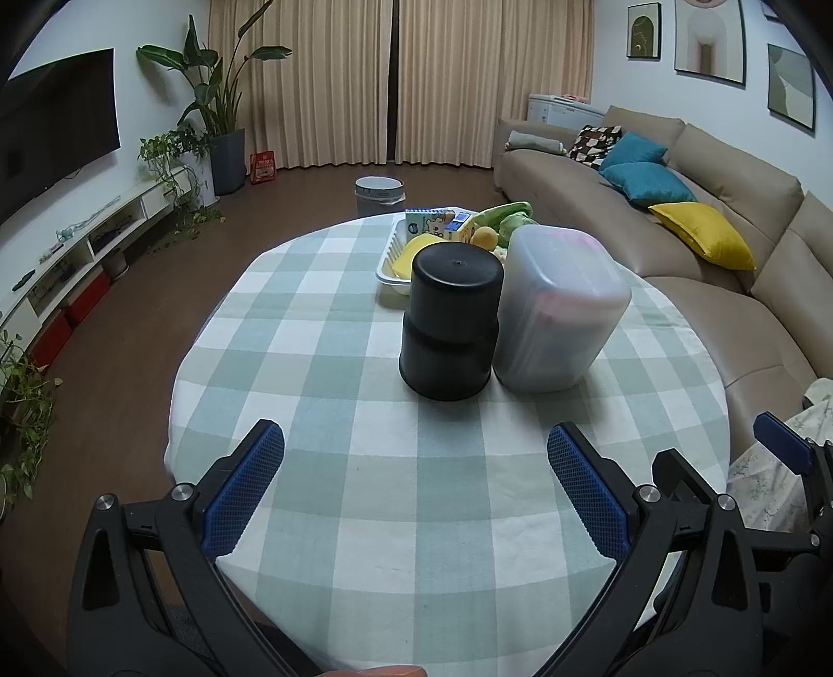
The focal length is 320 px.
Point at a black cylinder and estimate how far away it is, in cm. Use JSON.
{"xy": [449, 323], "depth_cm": 23.1}
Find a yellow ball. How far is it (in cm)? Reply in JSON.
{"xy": [490, 240], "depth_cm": 43.1}
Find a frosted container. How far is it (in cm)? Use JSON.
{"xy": [565, 297], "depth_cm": 20.6}
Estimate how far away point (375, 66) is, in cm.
202.4
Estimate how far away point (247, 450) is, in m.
0.086
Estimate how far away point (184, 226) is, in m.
1.713
